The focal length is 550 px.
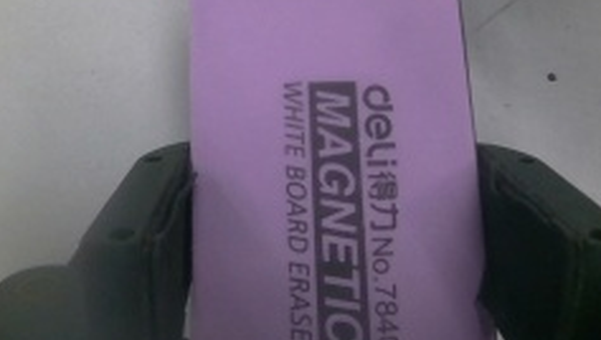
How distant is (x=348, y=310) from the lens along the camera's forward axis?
83 millimetres

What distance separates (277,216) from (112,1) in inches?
2.90

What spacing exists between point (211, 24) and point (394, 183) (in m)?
0.039

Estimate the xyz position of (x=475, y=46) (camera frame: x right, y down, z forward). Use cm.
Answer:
(4.2, -3.0, 13.3)

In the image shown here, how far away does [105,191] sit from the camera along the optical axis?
0.385 ft

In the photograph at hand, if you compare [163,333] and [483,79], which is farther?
[483,79]

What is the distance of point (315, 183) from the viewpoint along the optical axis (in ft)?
0.275

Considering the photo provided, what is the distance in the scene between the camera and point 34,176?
0.383 ft

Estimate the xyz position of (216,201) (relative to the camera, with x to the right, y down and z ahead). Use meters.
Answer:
(-0.013, 0.005, 0.085)

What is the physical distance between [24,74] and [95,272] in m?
0.072

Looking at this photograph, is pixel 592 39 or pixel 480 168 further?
pixel 592 39

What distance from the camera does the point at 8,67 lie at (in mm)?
120

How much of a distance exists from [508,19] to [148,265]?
0.354 feet

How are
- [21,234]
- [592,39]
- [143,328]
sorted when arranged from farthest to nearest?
1. [592,39]
2. [21,234]
3. [143,328]

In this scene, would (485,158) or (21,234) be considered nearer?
(485,158)

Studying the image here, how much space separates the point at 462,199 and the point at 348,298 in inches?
0.92

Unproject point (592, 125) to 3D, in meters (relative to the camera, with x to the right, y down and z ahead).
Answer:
(0.069, -0.011, 0.132)

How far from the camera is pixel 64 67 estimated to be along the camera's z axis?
0.398ft

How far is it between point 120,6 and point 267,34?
55 millimetres

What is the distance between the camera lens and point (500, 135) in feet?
0.426

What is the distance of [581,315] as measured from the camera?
0.230 ft

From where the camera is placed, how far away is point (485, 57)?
133 millimetres

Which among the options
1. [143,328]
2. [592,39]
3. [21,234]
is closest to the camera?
[143,328]
